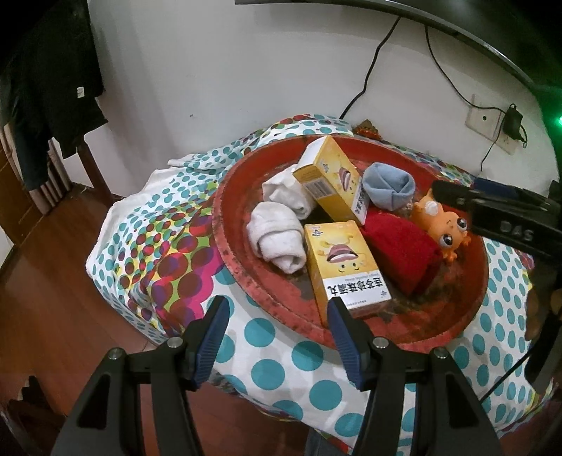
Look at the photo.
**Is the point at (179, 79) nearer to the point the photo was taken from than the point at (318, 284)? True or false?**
False.

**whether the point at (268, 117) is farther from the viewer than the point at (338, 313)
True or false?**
True.

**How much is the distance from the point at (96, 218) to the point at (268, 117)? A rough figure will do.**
57 inches.

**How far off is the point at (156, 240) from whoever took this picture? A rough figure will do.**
14 inches.

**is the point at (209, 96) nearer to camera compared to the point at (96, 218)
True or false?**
True.

